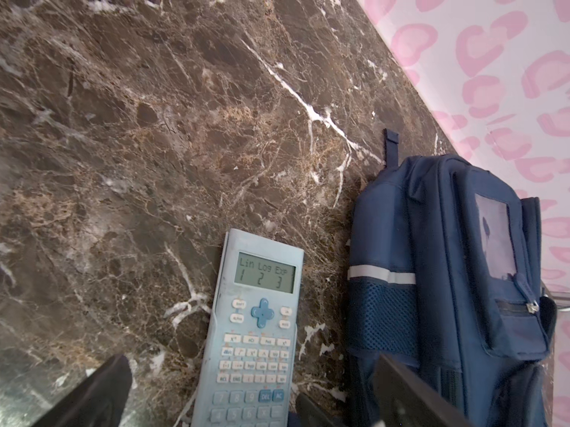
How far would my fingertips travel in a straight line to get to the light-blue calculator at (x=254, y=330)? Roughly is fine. approx 11 cm
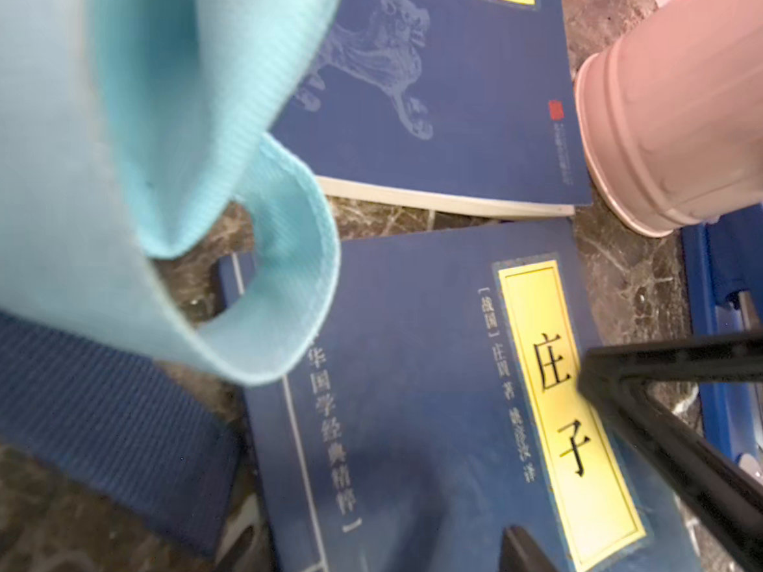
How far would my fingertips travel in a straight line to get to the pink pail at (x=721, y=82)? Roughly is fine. approx 19 cm
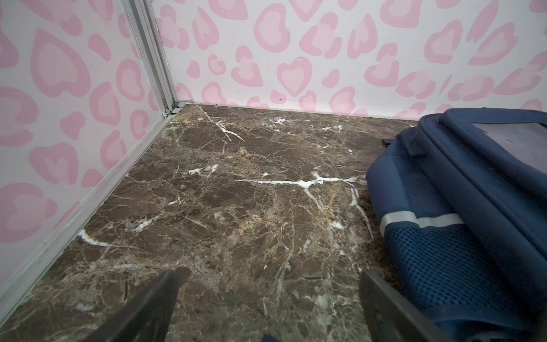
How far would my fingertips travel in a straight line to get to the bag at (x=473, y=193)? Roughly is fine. approx 19 cm
